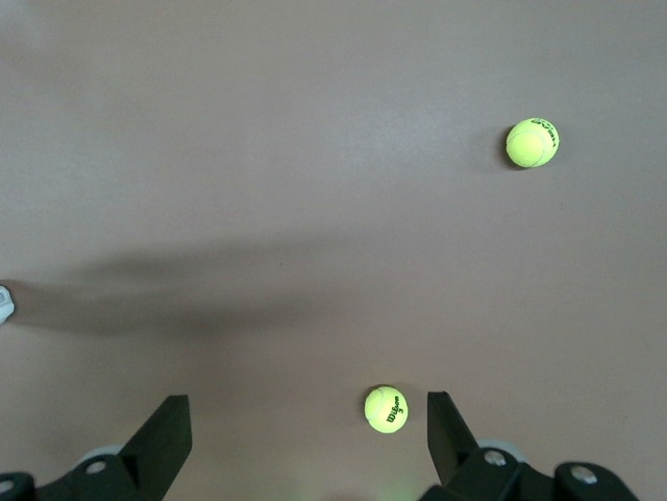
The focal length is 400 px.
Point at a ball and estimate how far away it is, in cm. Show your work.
Position in the image: (386, 408)
Edge pixels: (386, 386), (386, 433)
Size in pixels = 433 - 386 = 47 px
True size ~ 7.0 cm
Distance from the camera = focal length * true size / size in pixels = 400 * 7.0 / 47 = 59.6 cm
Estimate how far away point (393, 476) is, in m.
0.699
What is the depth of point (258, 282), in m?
0.639
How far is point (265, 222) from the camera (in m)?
0.622
